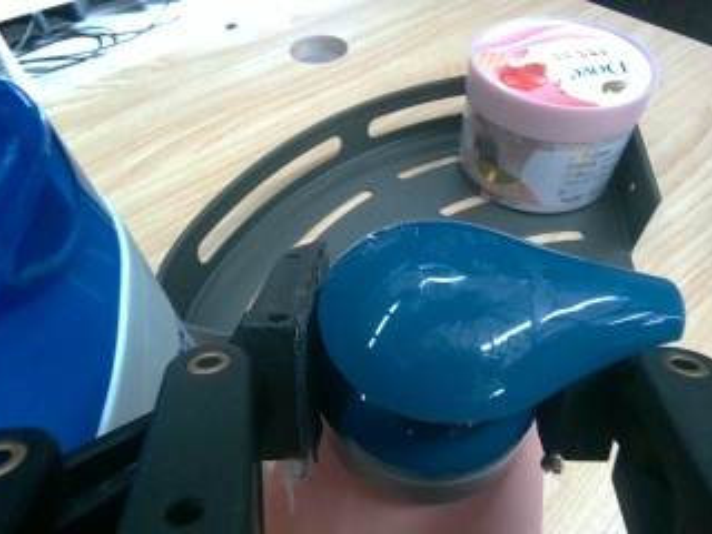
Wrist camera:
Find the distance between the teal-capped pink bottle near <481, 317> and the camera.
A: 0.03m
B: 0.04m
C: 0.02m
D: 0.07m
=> D: 0.07m
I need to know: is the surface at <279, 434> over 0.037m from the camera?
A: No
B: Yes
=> B: Yes
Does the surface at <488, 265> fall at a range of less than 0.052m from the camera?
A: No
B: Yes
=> A: No
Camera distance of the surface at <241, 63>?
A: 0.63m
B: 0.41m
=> B: 0.41m
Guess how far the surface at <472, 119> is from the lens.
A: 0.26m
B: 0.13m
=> A: 0.26m
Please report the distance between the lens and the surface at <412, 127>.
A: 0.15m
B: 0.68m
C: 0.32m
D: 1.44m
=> C: 0.32m
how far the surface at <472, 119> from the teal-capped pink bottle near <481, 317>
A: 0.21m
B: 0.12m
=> A: 0.21m
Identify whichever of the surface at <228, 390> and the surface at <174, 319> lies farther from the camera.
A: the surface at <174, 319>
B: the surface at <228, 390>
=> A: the surface at <174, 319>
